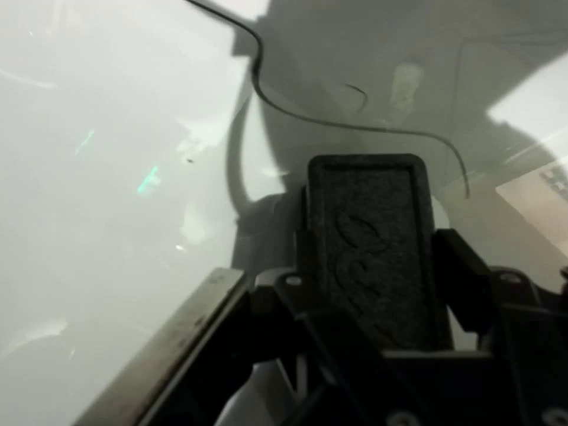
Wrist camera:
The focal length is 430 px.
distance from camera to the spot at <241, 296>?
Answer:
approx. 11.5 cm
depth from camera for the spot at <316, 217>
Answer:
approx. 15.7 cm
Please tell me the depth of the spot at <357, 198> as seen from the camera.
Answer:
approx. 16.1 cm
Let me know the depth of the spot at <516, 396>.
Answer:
approx. 7.3 cm
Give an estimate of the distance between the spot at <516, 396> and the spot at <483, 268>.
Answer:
approx. 6.3 cm
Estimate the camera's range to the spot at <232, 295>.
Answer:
approx. 11.4 cm
